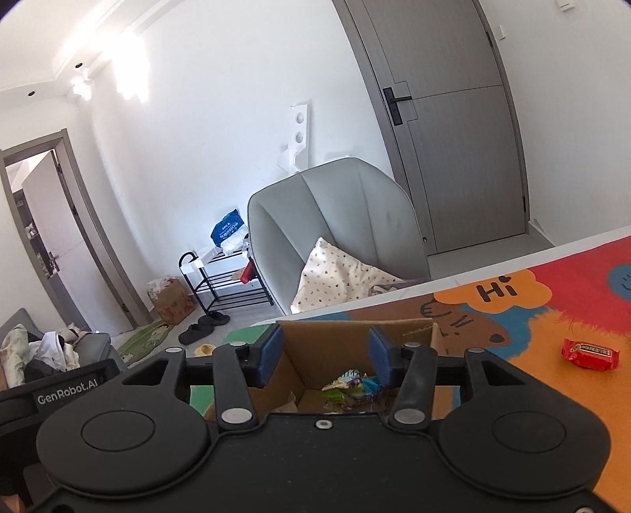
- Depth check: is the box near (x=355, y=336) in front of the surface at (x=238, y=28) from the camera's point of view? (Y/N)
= Y
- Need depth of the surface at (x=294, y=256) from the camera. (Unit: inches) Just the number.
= 29.4
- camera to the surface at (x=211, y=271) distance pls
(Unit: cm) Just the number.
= 214.3
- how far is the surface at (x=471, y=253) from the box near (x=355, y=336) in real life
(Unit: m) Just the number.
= 1.717
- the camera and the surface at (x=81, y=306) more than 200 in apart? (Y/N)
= N
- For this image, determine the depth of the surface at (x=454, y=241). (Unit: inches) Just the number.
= 69.1
